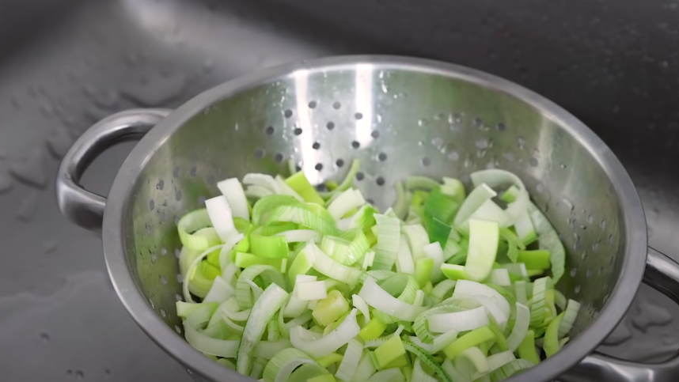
[request] How far off is the white leek slice at column 259, row 324 from whoever took this picture?
[A] 9 inches
[B] 18 inches
[C] 12 inches
[reply] B
[request] depth from camera for the colander handle at column 88, row 152
[A] 4 inches
[B] 2 inches
[C] 9 inches
[D] 18 inches
[reply] D
